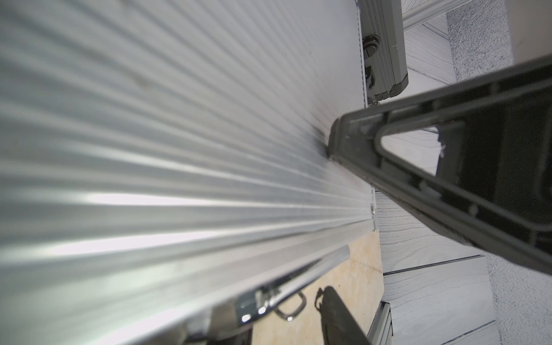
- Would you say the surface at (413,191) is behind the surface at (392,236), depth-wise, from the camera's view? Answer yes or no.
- No
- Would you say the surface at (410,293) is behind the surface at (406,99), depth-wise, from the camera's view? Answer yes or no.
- Yes
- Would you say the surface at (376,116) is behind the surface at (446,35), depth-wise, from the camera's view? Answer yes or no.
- No
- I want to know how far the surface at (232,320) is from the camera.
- 65 mm
